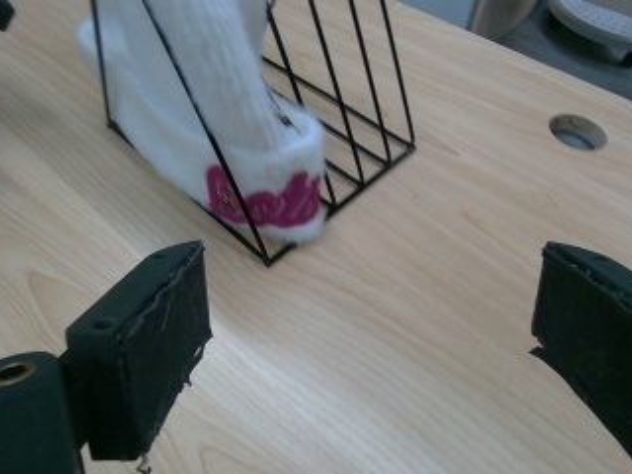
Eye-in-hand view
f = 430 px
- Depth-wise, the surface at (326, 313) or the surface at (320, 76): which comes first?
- the surface at (326, 313)
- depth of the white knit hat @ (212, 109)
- about 22.3 cm
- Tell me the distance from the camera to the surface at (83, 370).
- about 6.4 cm
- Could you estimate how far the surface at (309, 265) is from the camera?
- about 27.4 cm
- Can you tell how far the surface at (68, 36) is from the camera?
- about 43.4 cm
